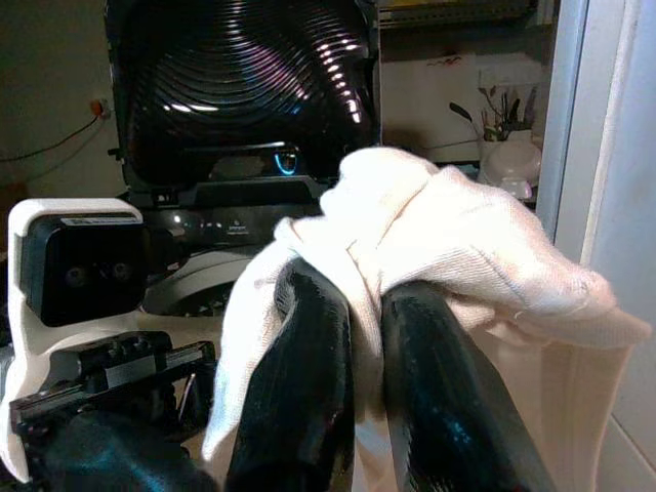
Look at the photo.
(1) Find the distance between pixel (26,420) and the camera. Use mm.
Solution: 134
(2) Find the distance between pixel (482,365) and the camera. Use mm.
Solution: 66
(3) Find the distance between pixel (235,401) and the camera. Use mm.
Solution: 98
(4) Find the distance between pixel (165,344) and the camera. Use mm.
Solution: 166
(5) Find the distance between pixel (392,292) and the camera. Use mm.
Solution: 83
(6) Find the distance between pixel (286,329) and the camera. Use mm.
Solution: 71
